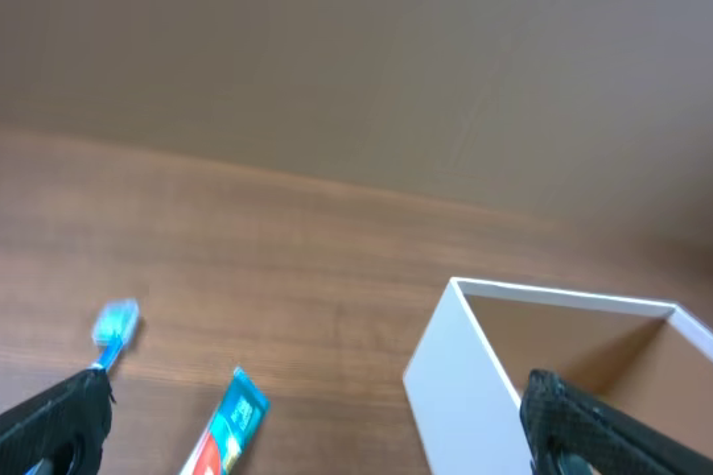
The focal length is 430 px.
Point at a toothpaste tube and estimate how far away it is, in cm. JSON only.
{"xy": [243, 408], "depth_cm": 26.4}
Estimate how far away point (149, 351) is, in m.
0.30
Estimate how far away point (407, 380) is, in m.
0.33
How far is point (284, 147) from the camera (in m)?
0.59
